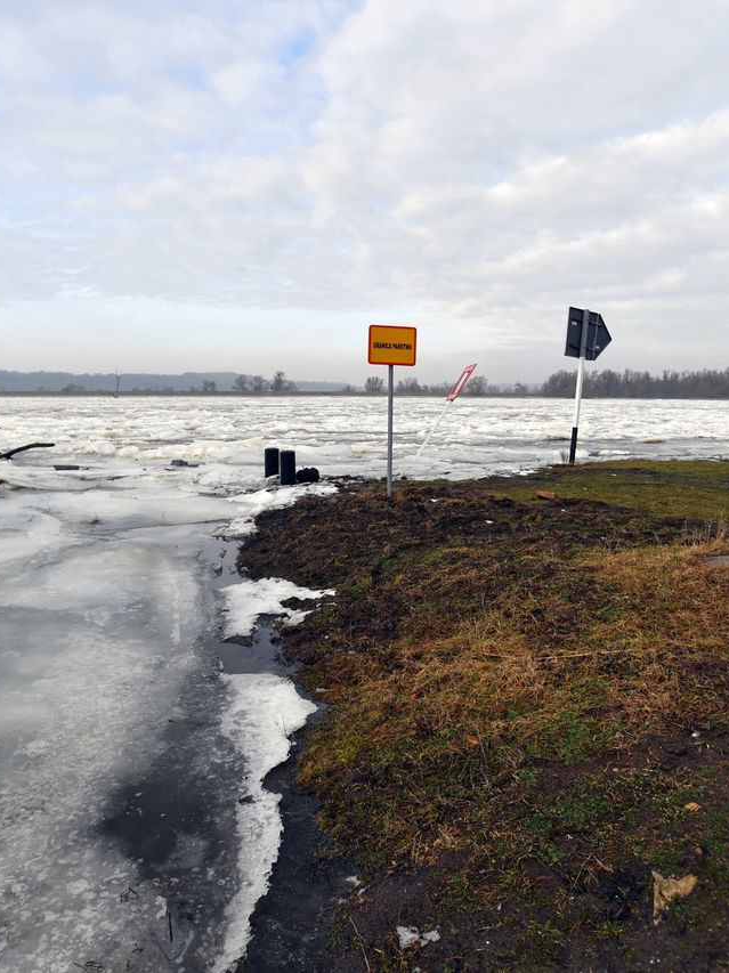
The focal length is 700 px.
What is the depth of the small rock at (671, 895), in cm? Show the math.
Edge pixels: (655, 871), (655, 924)
Actual size ≈ 17.0 cm
Apparent size = 924 - 871 = 53 px
Distance = focal length * actual size / apparent size = 700 * 17.0 / 53 = 224.5 cm
